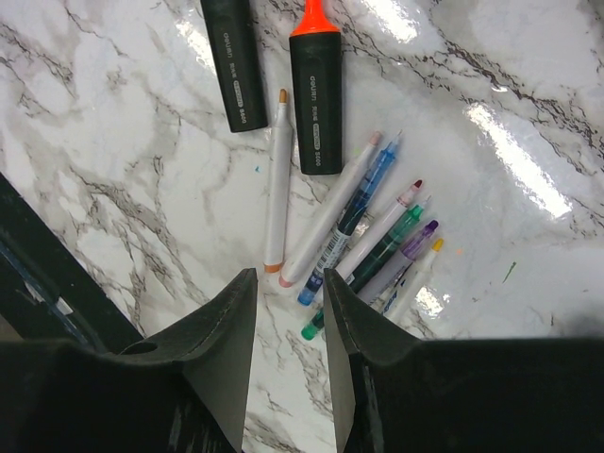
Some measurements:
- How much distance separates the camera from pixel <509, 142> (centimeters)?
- Approximately 18.8 cm.
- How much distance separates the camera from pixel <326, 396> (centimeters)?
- Approximately 26.8 cm.
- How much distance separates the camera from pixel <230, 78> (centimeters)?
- Approximately 20.7 cm.
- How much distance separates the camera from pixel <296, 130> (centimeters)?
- Approximately 21.8 cm.
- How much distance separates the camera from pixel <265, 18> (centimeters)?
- Approximately 20.6 cm.
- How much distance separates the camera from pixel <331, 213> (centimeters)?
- Approximately 21.6 cm.
